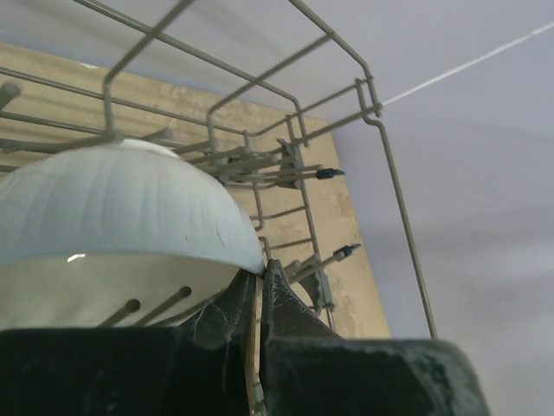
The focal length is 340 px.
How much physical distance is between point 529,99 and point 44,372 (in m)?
0.607

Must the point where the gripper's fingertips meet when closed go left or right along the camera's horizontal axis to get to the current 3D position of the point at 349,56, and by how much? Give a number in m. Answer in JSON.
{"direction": "right", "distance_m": 0.087}

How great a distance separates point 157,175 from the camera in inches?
4.22

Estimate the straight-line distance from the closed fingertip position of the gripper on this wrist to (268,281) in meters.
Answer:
0.034

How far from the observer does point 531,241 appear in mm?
485

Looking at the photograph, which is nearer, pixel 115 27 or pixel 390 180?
pixel 115 27

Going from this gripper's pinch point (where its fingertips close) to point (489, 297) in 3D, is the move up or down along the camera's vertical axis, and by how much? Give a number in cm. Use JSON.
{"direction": "down", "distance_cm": 11.1}

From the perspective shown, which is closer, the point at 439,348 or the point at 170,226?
the point at 439,348

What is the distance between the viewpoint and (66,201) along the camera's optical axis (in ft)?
0.303

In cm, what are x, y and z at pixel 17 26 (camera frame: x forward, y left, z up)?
(20.5, 16.2, 11.3)

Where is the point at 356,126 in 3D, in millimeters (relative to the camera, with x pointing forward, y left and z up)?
(623, -139, 155)

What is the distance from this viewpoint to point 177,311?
0.164 meters

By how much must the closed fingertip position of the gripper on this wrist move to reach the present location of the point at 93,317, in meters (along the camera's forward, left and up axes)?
(0.005, 0.078, -0.024)

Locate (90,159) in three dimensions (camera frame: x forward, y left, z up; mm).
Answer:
(105, 60, 16)

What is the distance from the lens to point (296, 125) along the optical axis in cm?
49.7

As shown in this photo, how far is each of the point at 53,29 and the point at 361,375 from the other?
0.276 m

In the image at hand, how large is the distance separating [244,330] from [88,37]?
0.250 meters

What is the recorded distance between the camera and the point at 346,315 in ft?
1.538

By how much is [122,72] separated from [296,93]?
0.224m

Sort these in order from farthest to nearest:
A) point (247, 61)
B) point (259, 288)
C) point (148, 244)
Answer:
point (247, 61)
point (259, 288)
point (148, 244)

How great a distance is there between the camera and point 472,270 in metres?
0.532

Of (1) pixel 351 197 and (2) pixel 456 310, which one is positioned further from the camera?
(1) pixel 351 197

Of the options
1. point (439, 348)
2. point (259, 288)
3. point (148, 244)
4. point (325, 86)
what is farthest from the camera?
point (325, 86)

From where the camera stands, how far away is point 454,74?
0.528 metres

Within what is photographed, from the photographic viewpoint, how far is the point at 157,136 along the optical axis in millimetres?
287

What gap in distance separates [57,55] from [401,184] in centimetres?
51.0

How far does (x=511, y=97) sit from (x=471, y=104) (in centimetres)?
5.1
